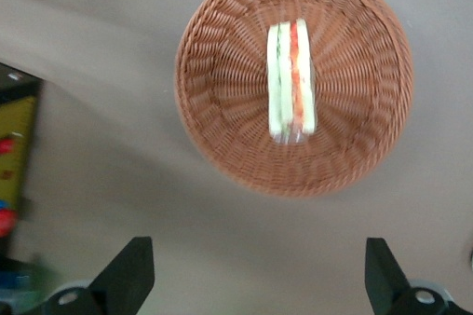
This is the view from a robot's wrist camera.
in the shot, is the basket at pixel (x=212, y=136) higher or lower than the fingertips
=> higher
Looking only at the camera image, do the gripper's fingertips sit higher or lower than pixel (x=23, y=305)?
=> higher
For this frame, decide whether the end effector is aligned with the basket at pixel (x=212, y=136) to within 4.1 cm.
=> no
